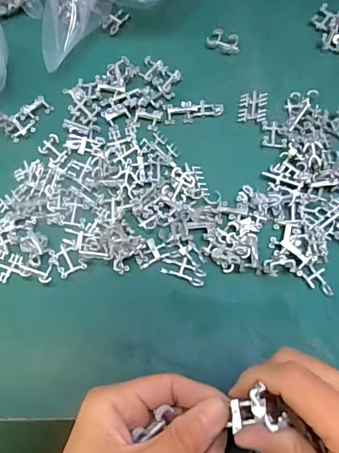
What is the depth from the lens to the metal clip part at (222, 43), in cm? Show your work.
Edges: (206, 38), (239, 49)
Actual size across the line of sight ≈ 3.4 cm
Size in pixels = √((239 − 206)² + (49 − 38)²) = 35 px
Focal length ≈ 440 px
Depth = focal length × actual size / size in pixels = 440 × 3.4 / 35 = 42.7 cm
